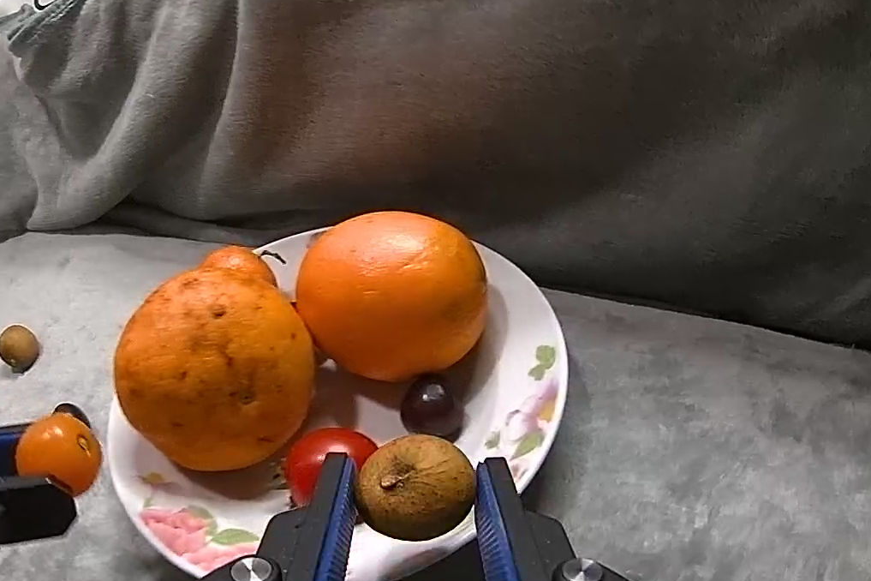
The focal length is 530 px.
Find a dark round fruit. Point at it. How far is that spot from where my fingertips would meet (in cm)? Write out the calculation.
Where the fingertips would meet: pixel (413, 483), depth ~ 12.9 cm
Dark round fruit: pixel (430, 410), depth ~ 18.7 cm
Forward = object depth - fingertip depth = 18.7 - 12.9 = 5.8 cm
Right of the fingertips ~ 0.7 cm
Down from the fingertips ~ -1.1 cm
Straight-line distance = sqrt(forward**2 + right**2 + down**2) = sqrt(5.8**2 + 0.7**2 + (-1.1)**2) = 5.9 cm
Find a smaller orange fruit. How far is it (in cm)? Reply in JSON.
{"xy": [59, 448], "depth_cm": 11.5}
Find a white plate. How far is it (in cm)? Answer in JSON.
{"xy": [201, 522], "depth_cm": 16.2}
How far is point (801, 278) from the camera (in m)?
0.186
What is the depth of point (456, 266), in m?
0.180
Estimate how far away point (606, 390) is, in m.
0.203
